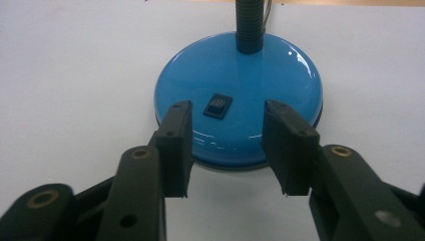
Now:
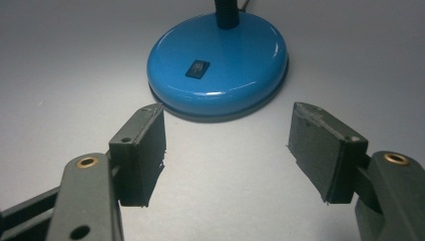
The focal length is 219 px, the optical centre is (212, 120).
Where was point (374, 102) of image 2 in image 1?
out of view
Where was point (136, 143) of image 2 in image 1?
on the gripper
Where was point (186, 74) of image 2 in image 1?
[205, 113]
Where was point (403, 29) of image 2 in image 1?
out of view
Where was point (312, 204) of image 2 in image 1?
out of view
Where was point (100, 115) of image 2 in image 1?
[97, 155]
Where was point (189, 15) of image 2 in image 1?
[199, 30]
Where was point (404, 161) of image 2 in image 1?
on the gripper
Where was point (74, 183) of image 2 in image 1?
on the gripper
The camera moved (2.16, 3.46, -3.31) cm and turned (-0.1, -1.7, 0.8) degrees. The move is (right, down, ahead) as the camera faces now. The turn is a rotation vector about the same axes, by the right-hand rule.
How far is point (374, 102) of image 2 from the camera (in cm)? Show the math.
Match in image 1: out of view, so can't triangulate
Estimated depth ≈ 17.9 cm
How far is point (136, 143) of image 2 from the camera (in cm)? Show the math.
Match in image 1: it moves with the camera, so can't triangulate
Estimated depth ≈ 7.1 cm
